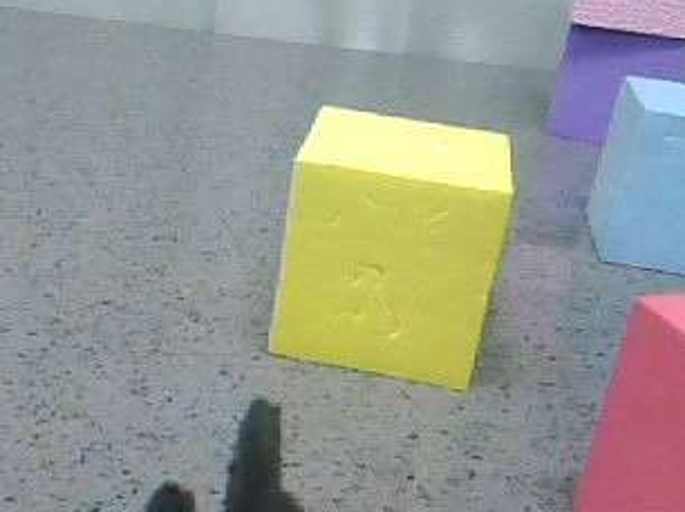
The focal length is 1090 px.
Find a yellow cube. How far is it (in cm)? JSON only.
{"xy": [392, 244], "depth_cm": 30.6}
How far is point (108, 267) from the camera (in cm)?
37.2
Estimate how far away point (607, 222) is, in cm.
42.7
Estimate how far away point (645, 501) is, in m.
0.24
